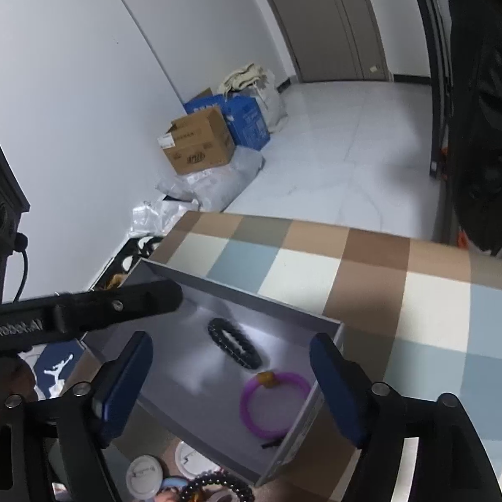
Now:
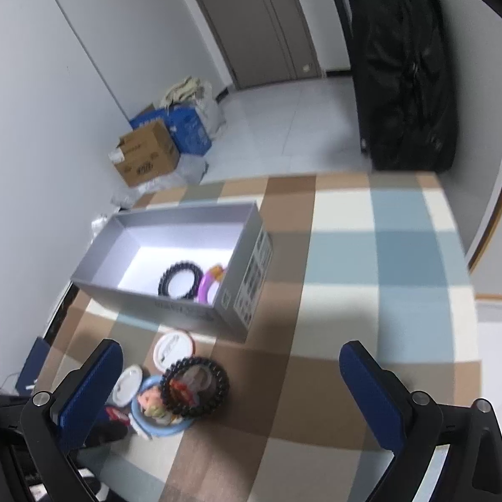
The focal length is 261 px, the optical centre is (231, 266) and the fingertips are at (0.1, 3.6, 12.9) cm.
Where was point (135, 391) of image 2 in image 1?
[153, 491]
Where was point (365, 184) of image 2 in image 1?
[466, 273]
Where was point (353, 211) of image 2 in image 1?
[446, 313]
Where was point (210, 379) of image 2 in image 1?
out of view
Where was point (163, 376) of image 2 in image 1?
[183, 490]
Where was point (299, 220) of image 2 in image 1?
[383, 316]
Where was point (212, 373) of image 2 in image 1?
[238, 500]
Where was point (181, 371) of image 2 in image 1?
[204, 493]
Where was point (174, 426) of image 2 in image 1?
out of view
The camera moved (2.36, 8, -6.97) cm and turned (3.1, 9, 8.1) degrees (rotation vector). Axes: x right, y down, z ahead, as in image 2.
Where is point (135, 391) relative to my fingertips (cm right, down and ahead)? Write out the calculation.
Same point in image 1: (153, 491)
Lens distortion: too large to triangulate
Depth ≈ 19.1 cm
Right of the camera ≈ -8.1 cm
Down from the camera ≈ 10.5 cm
Offset = (right, down, depth) − fingertips = (-8.1, 10.5, 19.1) − (0.1, 3.6, 12.9) = (-8.2, 6.9, 6.2) cm
Between the fingers? no
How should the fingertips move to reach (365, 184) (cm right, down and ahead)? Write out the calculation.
Same point in image 1: (466, 273)
Lens distortion: too large to triangulate
Depth ≈ 25.5 cm
Right of the camera ≈ 15.1 cm
Down from the camera ≈ -9.3 cm
Offset = (right, down, depth) − fingertips = (15.1, -9.3, 25.5) − (0.1, 3.6, 12.9) = (15.0, -12.9, 12.6) cm
Between the fingers? no
